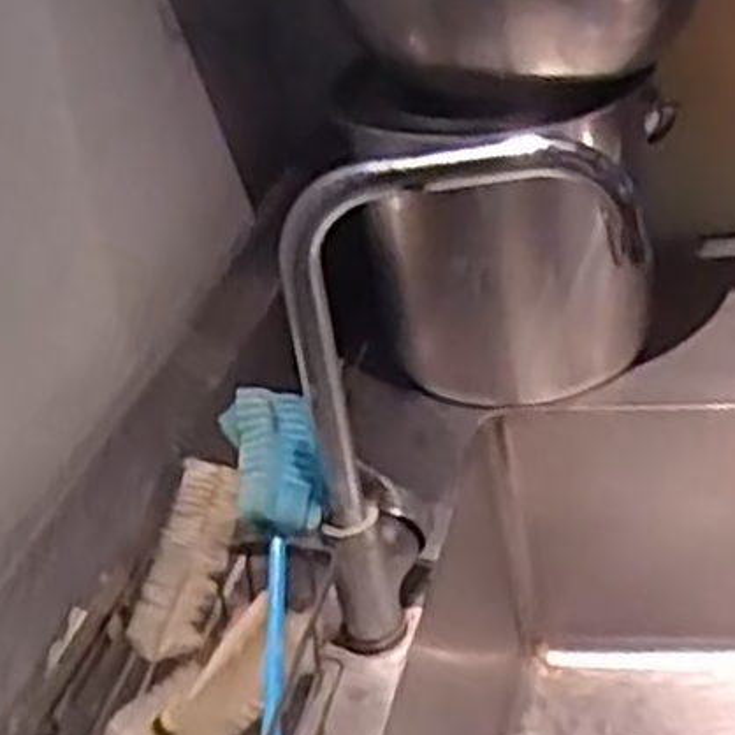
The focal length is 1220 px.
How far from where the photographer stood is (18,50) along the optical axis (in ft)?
2.904

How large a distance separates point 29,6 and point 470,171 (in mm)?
396

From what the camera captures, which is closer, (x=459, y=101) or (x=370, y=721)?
(x=370, y=721)

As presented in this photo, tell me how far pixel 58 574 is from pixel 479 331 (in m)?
0.534

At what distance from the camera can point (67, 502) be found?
2.466 ft

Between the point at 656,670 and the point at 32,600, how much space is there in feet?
2.088

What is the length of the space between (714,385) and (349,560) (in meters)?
0.375

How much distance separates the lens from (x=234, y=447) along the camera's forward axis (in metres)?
0.805

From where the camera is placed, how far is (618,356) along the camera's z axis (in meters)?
1.168

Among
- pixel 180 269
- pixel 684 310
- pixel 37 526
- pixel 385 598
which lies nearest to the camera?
pixel 37 526

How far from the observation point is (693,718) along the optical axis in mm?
1084

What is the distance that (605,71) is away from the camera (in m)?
0.942

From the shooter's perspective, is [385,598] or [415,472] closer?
[385,598]

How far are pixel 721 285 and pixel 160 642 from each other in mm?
660

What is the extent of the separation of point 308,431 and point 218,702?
0.552 ft

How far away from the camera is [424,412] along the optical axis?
3.466 feet

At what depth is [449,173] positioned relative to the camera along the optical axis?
656mm

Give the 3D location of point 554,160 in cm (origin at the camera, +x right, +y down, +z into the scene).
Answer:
(10.2, -11.2, 65.4)

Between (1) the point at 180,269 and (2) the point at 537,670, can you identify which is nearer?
(1) the point at 180,269

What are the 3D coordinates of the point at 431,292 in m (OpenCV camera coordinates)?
(0.060, -0.069, 1.125)

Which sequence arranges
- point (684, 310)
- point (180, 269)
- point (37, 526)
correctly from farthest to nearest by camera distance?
point (684, 310) → point (180, 269) → point (37, 526)

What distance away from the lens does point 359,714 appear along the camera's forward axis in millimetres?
773

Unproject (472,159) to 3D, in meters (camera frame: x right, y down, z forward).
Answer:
(0.056, -0.111, 0.647)
